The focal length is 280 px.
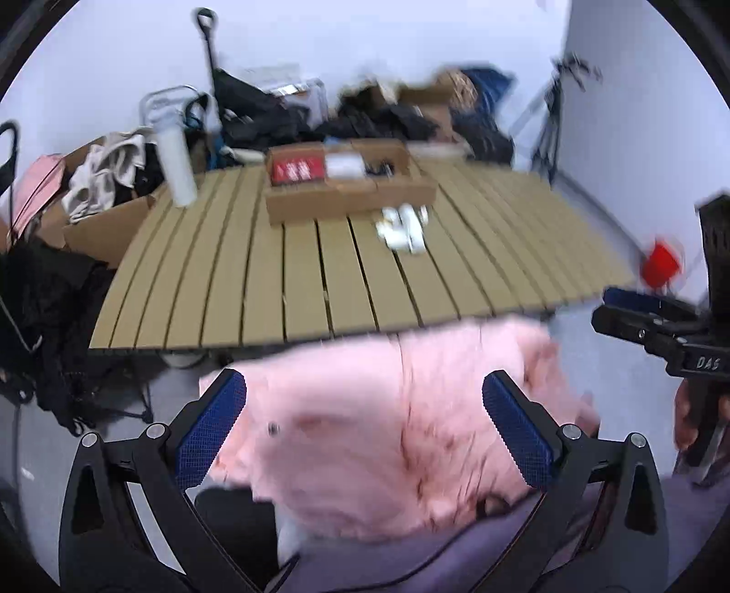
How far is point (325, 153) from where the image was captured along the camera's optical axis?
1.908 feet

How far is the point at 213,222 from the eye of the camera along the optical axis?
478 millimetres

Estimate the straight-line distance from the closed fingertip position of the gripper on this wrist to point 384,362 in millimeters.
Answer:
197

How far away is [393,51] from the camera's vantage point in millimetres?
834

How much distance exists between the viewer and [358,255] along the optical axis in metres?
0.440

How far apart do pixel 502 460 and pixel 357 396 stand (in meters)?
0.158

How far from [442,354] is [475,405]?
7.8 cm

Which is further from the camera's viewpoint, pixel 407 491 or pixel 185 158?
pixel 185 158

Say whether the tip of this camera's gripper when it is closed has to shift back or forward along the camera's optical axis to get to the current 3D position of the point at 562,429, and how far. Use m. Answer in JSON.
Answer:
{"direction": "back", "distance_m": 0.069}

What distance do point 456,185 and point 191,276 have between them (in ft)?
1.973

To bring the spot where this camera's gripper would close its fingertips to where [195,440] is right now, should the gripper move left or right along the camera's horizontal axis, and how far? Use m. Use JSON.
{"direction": "left", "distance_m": 0.050}

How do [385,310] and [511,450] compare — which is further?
[385,310]

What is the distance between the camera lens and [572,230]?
0.569m

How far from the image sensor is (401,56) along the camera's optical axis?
85.3 centimetres

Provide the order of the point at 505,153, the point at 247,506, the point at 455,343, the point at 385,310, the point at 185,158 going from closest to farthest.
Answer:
the point at 247,506
the point at 455,343
the point at 385,310
the point at 185,158
the point at 505,153

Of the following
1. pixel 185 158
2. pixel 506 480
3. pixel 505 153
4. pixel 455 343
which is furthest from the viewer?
pixel 505 153

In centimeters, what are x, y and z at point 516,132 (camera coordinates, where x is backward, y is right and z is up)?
(-111.8, 79.3, 81.3)

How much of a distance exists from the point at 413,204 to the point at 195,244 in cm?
40.7

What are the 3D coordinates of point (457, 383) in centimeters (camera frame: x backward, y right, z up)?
(-29.1, 10.7, -10.5)

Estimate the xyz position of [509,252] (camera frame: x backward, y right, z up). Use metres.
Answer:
(-0.476, 0.277, 0.071)

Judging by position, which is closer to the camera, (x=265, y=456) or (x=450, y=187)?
(x=265, y=456)

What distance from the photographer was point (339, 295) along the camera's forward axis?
37.8 cm

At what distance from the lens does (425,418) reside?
11.61 inches

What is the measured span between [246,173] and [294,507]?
68.4 cm

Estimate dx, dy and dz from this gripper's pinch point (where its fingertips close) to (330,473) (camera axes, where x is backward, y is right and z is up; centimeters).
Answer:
(-6.5, -2.6, -11.6)

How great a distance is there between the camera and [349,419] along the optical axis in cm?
25.2

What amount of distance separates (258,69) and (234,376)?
1.210m
